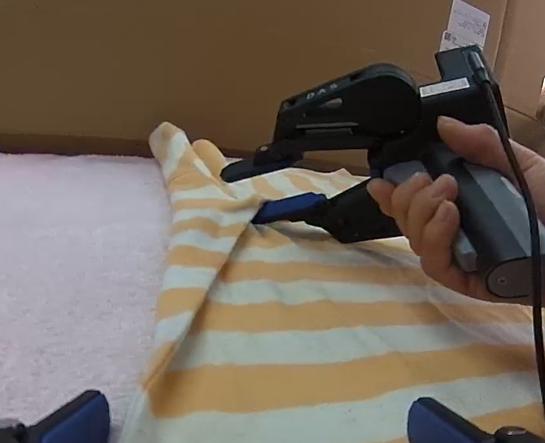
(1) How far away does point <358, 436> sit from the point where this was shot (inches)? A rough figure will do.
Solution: 6 in.
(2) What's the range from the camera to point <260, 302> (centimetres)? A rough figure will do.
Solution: 23 cm.
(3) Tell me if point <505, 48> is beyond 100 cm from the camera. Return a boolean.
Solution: False
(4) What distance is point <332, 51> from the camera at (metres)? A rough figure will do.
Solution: 0.54 m.
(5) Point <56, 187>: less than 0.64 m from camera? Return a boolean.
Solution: True
